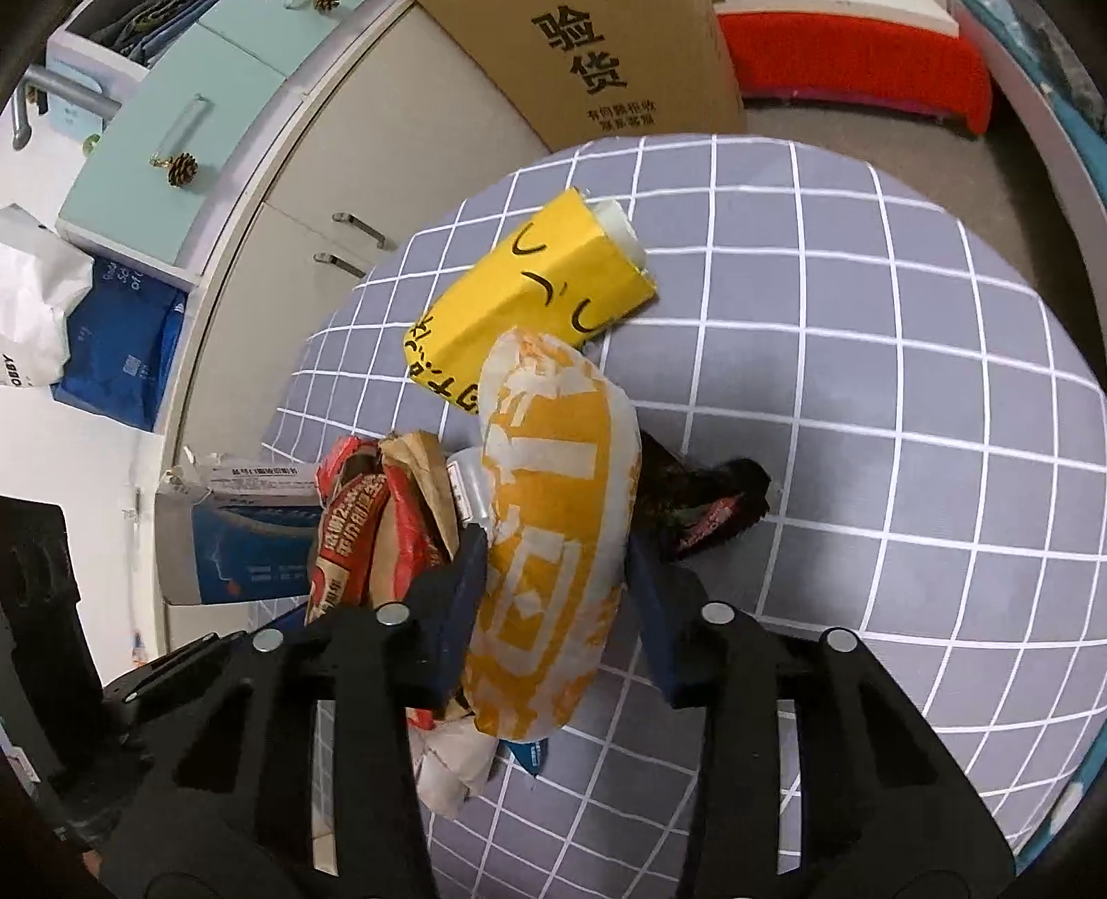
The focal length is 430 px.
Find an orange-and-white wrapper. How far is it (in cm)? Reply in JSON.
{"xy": [555, 553], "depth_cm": 10.1}
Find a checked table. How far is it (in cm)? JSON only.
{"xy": [866, 414], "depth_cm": 11.6}
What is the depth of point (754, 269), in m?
0.145
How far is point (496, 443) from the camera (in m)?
0.114
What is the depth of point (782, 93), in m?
0.765
